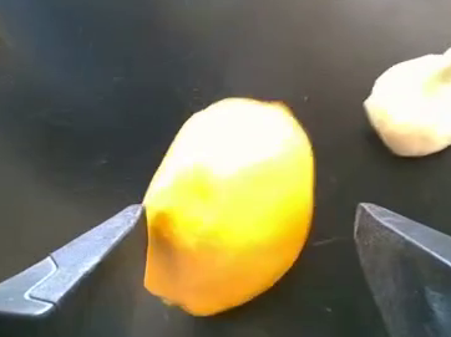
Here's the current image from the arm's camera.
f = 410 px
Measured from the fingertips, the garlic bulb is 0.07m away.
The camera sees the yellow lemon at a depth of 0.11m.
